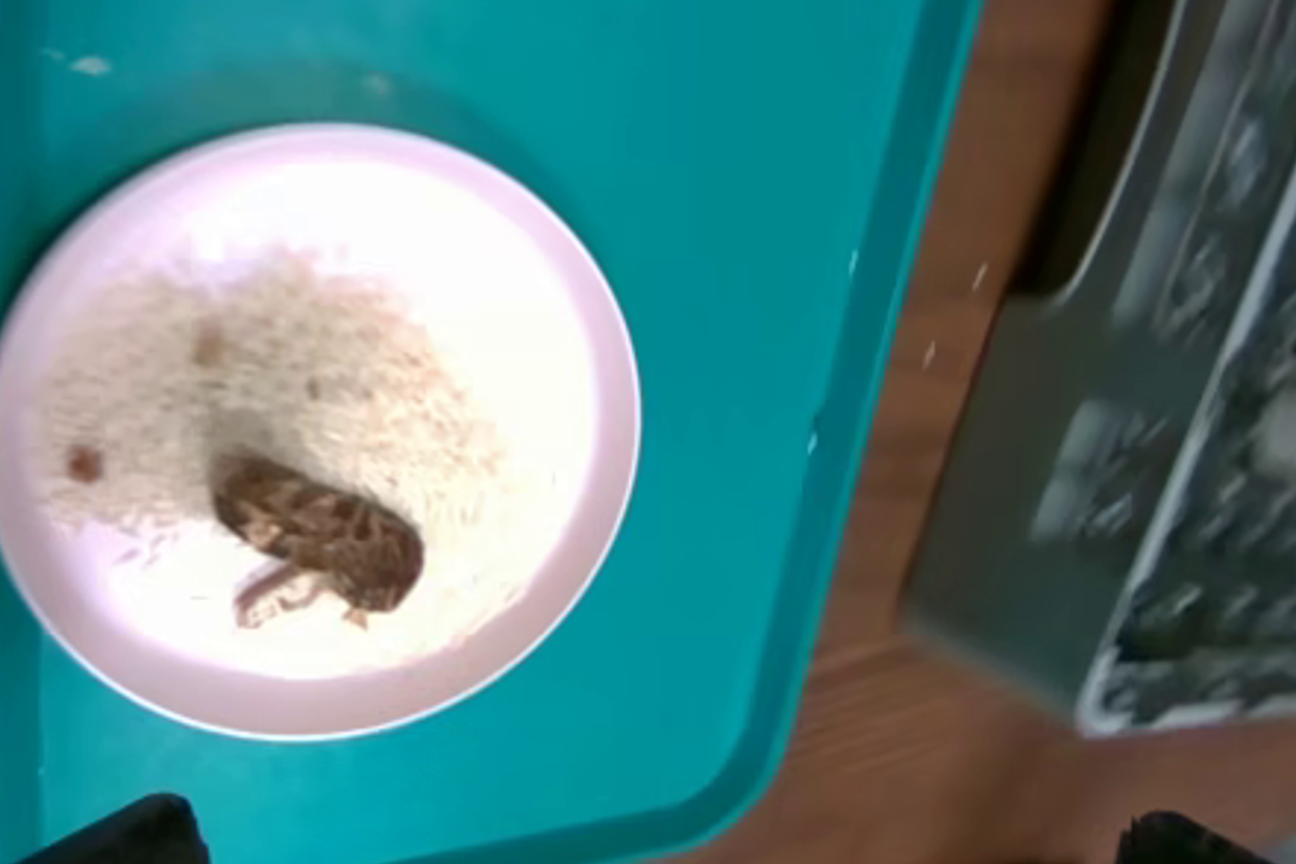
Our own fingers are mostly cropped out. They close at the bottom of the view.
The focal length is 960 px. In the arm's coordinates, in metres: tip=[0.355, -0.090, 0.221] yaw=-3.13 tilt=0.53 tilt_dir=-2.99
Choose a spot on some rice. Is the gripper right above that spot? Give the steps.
Rice: at (286, 362)
Where the gripper would land: (279, 376)
Offset right in the image ≈ 0.002 m
Offset up in the image ≈ 0.003 m
Image right, in the arm's axes = (cos(yaw), sin(yaw)) = (cos(-3.13), sin(-3.13)) = (-1.000, -0.012)
Image up, in the arm's axes = (-sin(yaw), cos(yaw)) = (0.012, -1.000)
Move = offset right × image right + offset up × image up = 0.002 × (-1.000, -0.012) + 0.003 × (0.012, -1.000) = (-0.002, -0.003) m
Goal = tip + move = (0.355, -0.090) + (-0.002, -0.003) = (0.353, -0.093) m
Distance to move = √((-0.002)² + (-0.003)²) = 0.004 m
Lined up (within 0.02 m)? 0.004 < 0.02, so yes
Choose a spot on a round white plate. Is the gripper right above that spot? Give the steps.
Round white plate: at (330, 186)
Where the gripper would land: (279, 376)
Offset right in the image ≈ 0.021 m
Offset up in the image ≈ 0.050 m
Image right, in the arm's axes = (cos(yaw), sin(yaw)) = (cos(-3.13), sin(-3.13)) = (-1.000, -0.012)
Image up, in the arm's axes = (-sin(yaw), cos(yaw)) = (0.012, -1.000)
Move = offset right × image right + offset up × image up = 0.021 × (-1.000, -0.012) + 0.050 × (0.012, -1.000) = (-0.020, -0.050) m
Goal = tip + move = (0.355, -0.090) + (-0.020, -0.050) = (0.335, -0.140) m
Distance to move = √((-0.020)² + (-0.050)²) = 0.054 m
Lined up (within 0.02 m)? 0.054 ≥ 0.02, so no
